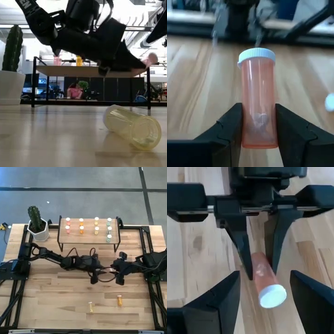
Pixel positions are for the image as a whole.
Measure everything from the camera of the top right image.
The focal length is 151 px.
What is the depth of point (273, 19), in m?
0.43
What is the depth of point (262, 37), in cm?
38.1
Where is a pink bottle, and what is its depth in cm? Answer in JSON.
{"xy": [257, 100], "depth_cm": 9.6}
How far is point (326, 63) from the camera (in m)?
0.35
